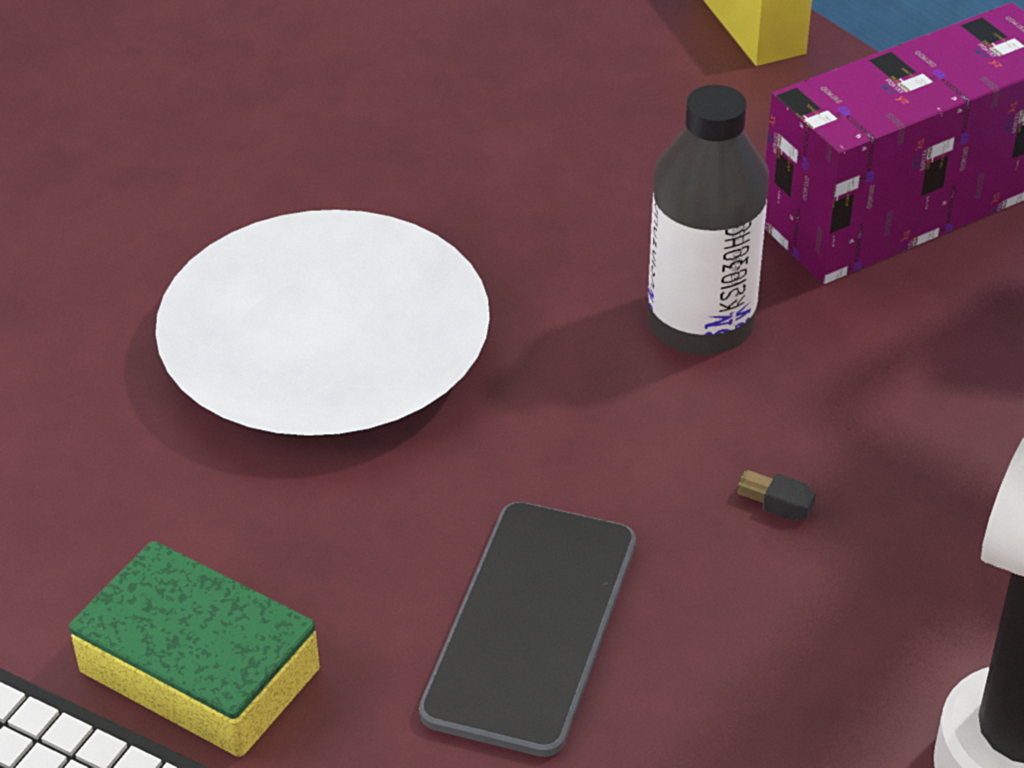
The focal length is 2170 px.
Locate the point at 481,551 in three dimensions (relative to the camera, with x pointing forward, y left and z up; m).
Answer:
(1.072, 0.015, -0.083)

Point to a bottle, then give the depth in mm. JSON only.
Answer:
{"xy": [707, 228], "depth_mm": 1111}

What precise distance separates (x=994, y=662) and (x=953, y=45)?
42.7 centimetres

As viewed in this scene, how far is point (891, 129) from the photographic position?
3.804 ft

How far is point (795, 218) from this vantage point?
1.21 m

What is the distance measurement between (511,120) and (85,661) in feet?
1.54

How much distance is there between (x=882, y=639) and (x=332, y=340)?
342 mm

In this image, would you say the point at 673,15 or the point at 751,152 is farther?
the point at 673,15

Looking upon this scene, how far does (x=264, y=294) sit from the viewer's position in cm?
120.3

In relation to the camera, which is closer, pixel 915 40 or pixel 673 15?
pixel 915 40

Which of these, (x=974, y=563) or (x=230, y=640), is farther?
(x=974, y=563)

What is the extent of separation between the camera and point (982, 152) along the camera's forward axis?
3.979ft

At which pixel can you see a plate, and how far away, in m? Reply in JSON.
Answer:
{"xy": [322, 322], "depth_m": 1.187}

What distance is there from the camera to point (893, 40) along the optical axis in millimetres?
1743

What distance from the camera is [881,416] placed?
1138mm

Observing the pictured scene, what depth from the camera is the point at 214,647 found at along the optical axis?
986 millimetres

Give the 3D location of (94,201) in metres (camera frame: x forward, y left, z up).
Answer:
(1.270, 0.244, 0.107)

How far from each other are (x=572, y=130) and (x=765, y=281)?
0.17 metres

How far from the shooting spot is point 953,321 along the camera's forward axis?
3.904ft
